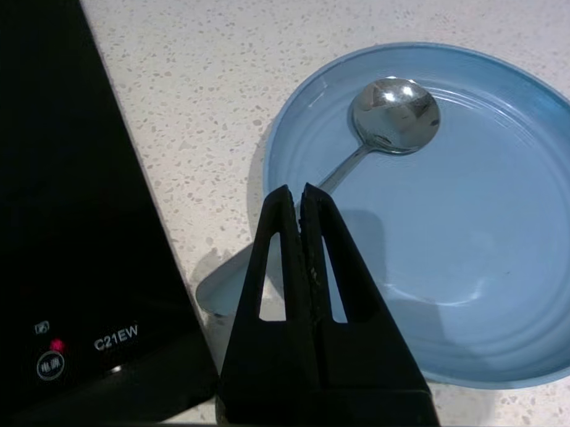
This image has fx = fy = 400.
How far does the camera sit from the silver spoon at (x=393, y=122)? -> 224 mm
Measure the silver spoon at (x=393, y=122) to the plate at (x=511, y=249), straight line. -> 88 mm
How long would a straight line from the surface at (x=488, y=210) to the surface at (x=254, y=36) be? -> 170 mm
The surface at (x=203, y=348) — depth? -> 170 mm
